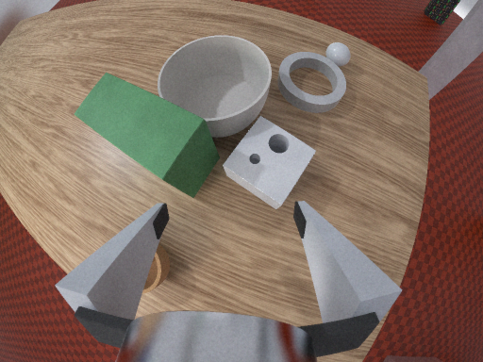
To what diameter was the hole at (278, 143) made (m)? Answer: 0.02 m
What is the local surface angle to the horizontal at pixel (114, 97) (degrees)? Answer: 0°
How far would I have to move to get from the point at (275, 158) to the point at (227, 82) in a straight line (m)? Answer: 0.16 m
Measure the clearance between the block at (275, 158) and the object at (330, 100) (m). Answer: 0.07 m
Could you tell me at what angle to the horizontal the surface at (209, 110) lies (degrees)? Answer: 0°
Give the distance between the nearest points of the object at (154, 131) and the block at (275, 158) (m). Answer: 0.02 m
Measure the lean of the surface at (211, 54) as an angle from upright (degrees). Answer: 7°
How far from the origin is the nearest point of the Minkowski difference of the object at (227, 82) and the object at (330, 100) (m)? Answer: 0.03 m
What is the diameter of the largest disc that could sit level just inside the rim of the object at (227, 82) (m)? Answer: 0.13 m
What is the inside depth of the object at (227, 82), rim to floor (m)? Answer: 0.07 m
